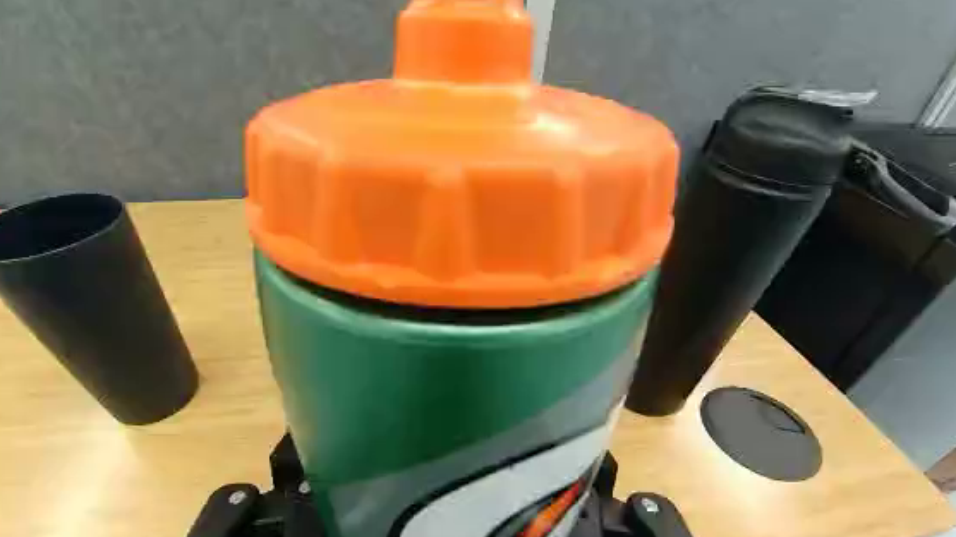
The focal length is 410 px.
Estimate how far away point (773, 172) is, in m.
0.22
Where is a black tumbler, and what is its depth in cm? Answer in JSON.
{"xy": [62, 259], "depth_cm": 22.6}
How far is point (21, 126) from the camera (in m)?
0.56
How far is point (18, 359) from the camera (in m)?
0.38
